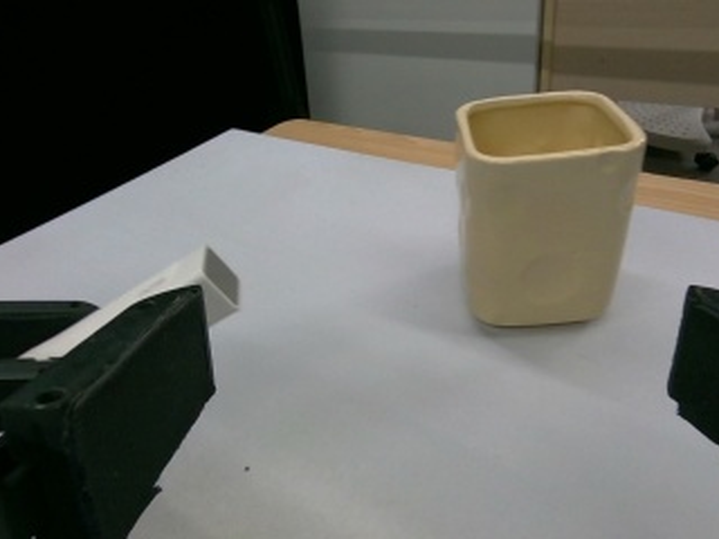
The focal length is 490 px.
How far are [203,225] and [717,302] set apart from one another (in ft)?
1.343

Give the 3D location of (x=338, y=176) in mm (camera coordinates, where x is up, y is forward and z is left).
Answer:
(89, 472, 20)

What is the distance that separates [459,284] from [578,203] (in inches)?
4.50

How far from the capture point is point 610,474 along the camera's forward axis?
0.201m

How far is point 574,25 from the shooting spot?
4.033 ft

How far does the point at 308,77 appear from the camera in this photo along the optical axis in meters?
1.801

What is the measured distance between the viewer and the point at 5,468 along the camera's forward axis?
6.0cm

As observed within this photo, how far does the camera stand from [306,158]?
515 millimetres

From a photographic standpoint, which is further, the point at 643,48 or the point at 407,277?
the point at 643,48

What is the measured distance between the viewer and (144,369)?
0.073 m

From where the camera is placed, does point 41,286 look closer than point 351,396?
No

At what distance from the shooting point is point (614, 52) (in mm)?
1209

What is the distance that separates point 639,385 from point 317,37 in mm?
1707

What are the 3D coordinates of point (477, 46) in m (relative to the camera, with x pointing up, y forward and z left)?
(0.647, 1.386, -0.342)

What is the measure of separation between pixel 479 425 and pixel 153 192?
412 mm

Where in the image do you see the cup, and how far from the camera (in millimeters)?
(549, 207), 218 millimeters

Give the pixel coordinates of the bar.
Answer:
[189, 279]

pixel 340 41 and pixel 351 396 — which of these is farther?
pixel 340 41

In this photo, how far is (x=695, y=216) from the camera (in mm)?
331
